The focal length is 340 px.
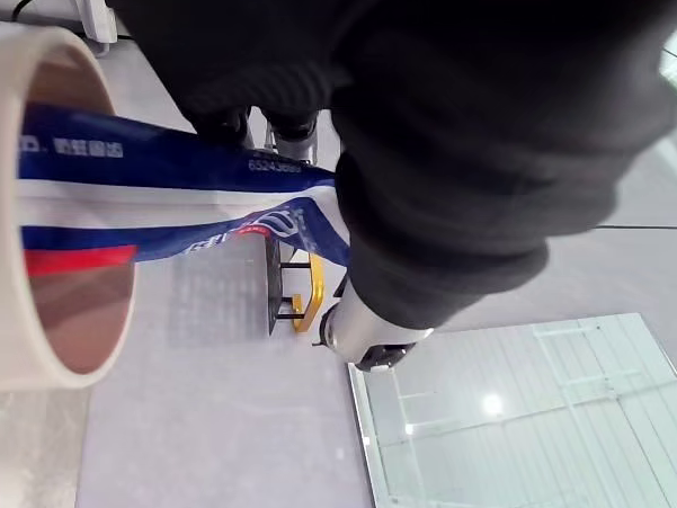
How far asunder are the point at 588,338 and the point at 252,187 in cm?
65.5

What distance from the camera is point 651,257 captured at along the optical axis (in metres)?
0.72

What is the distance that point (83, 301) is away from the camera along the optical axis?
89mm

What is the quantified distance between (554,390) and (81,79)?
605mm

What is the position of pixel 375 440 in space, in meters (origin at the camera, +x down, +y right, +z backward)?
(0.222, 0.044, -0.400)

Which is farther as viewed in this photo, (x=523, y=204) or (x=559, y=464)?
(x=559, y=464)

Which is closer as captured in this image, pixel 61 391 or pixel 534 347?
pixel 61 391

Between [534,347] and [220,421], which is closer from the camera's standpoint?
[220,421]

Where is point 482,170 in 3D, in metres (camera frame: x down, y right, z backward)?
(-0.015, 0.026, -0.061)

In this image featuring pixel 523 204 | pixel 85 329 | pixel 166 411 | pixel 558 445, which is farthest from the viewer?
pixel 558 445

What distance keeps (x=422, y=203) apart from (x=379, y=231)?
0.01 meters

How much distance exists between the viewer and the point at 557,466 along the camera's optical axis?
0.43 meters

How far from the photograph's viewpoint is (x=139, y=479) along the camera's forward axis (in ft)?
1.05

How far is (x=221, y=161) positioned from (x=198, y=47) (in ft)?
0.10

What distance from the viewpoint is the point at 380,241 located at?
3.17 inches

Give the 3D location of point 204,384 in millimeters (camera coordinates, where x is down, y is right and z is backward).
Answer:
(146, -149, -380)

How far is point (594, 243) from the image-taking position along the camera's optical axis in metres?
0.69

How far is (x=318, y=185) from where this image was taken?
4.52 inches

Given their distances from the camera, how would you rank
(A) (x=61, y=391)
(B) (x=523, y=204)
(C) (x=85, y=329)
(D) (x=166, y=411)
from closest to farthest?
(B) (x=523, y=204) < (C) (x=85, y=329) < (A) (x=61, y=391) < (D) (x=166, y=411)

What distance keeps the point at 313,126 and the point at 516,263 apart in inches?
3.33

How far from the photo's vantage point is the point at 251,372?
0.40 metres

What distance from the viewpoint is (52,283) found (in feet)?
0.28

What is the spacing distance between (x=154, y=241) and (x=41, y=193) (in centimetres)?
2.5
